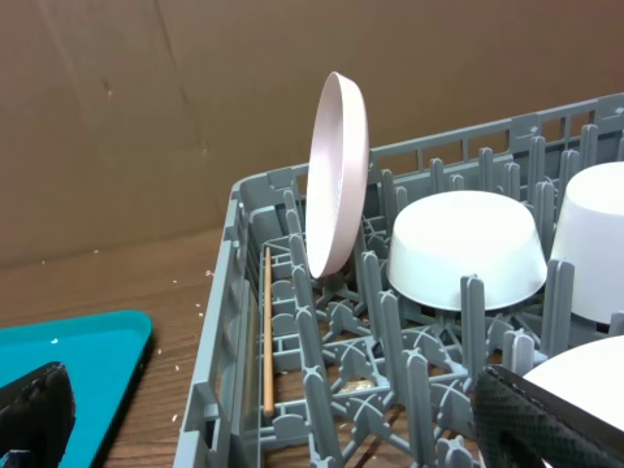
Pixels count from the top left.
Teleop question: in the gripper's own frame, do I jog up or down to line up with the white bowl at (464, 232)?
Down.
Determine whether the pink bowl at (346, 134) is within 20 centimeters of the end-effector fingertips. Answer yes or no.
No.
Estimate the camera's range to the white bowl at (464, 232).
29.5 centimeters.
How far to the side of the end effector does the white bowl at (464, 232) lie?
Right by 13.4 centimeters.
